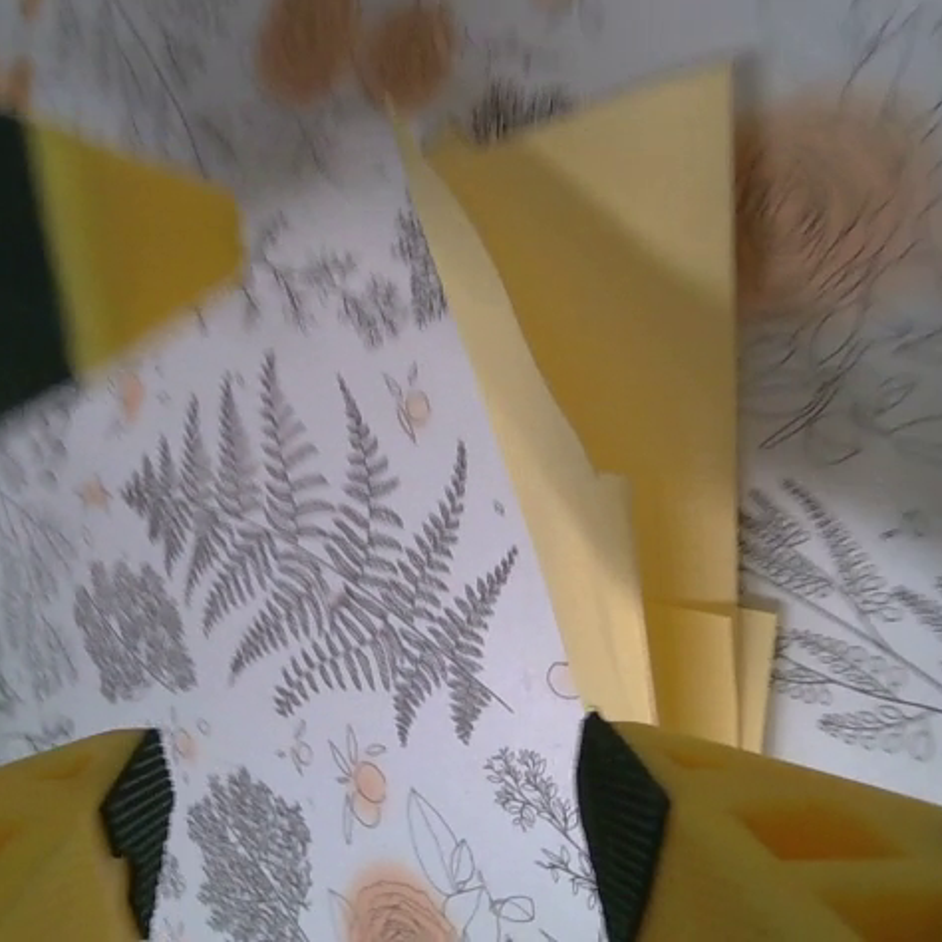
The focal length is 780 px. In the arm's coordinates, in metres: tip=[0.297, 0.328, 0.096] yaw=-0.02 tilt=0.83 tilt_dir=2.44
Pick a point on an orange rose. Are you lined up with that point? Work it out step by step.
Orange rose: at (835, 187)
Going straight down, the gripper lands at: (640, 648)
Offset right in the image ≈ 0.038 m
Offset up in the image ≈ 0.085 m
Image right, in the arm's axes = (cos(yaw), sin(yaw)) = (cos(-0.02), sin(-0.02)) = (1.000, -0.020)
Image up, in the arm's axes = (-sin(yaw), cos(yaw)) = (0.020, 1.000)
Move = offset right × image right + offset up × image up = 0.038 × (1.000, -0.020) + 0.085 × (0.020, 1.000) = (0.040, 0.084) m
Target = tip + move = (0.297, 0.328) + (0.040, 0.084) = (0.337, 0.412) m
Length of the move = √(0.040² + 0.084²) = 0.093 m
Lined up (within 0.02 m)? 0.093 ≥ 0.02, so no
